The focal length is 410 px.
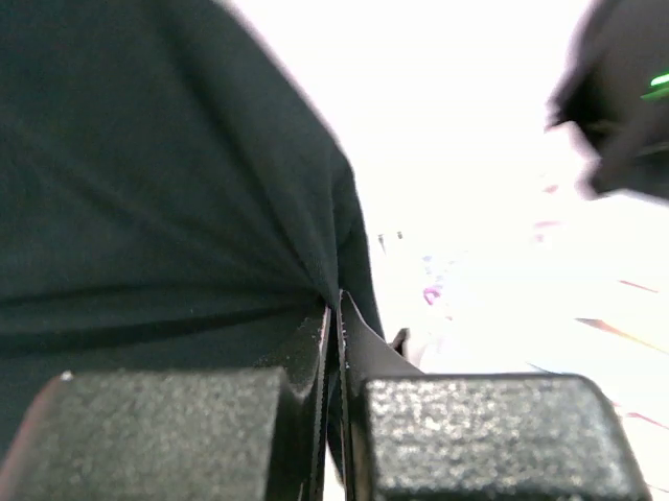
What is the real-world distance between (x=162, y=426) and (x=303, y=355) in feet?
0.193

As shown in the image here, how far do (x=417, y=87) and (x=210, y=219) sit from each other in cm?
38.2

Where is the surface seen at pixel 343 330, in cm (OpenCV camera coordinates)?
(0.1, 2.0, 10.7)

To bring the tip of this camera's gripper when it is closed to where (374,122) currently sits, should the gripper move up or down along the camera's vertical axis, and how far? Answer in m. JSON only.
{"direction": "up", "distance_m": 0.176}

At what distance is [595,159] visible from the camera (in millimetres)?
156

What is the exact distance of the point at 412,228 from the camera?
2.023 feet

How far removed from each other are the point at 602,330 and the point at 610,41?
40.8 centimetres

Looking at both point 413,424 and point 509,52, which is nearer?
point 413,424

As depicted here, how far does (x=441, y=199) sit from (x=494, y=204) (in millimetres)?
80

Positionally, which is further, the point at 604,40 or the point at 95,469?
the point at 604,40

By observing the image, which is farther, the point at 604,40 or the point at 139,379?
the point at 604,40

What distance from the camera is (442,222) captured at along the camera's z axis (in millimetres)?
615

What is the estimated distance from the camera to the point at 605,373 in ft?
1.416

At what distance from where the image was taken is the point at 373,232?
618mm

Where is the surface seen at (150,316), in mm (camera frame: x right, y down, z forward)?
(-79, 26, 171)

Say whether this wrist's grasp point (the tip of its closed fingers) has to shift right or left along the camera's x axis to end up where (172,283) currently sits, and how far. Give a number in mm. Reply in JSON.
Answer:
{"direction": "left", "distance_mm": 68}

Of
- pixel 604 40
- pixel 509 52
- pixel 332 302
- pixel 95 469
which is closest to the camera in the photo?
pixel 95 469

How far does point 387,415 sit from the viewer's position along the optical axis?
0.107 feet

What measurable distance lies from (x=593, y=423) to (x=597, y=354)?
50.4 cm

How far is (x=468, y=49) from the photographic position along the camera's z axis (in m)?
0.453

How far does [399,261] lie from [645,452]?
331mm

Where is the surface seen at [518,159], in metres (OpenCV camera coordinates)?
(0.247, -0.129, 0.554)

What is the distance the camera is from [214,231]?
0.166 metres

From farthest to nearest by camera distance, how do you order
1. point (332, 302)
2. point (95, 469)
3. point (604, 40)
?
point (604, 40) → point (332, 302) → point (95, 469)

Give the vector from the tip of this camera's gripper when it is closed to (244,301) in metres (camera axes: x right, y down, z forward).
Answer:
(-0.038, 0.003, 0.025)

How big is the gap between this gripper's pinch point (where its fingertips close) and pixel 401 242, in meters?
0.463

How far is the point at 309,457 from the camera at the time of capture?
5.9 cm
